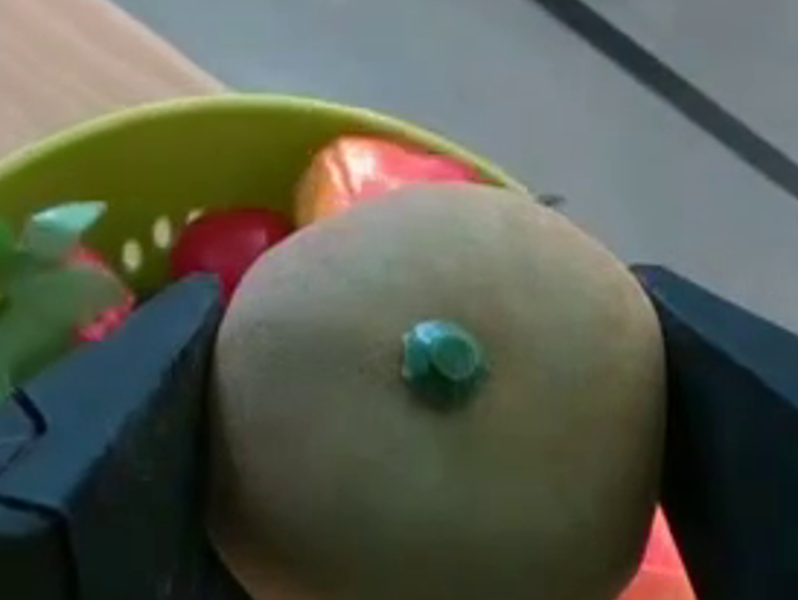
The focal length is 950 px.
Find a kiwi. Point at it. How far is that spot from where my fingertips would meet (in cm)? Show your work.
Where the fingertips would meet: pixel (445, 321), depth ≈ 10.9 cm
Kiwi: pixel (435, 426), depth ≈ 8.0 cm
Forward = object depth - fingertip depth = 8.0 - 10.9 = -2.9 cm
Right of the fingertips ≈ -0.4 cm
Down from the fingertips ≈ 0.4 cm
Straight-line distance = √(forward² + right² + down²) = √((-2.9)² + (-0.4)² + 0.4²) = 3.0 cm
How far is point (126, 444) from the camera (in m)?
0.072
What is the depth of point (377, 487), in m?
0.079
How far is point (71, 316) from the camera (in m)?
0.134
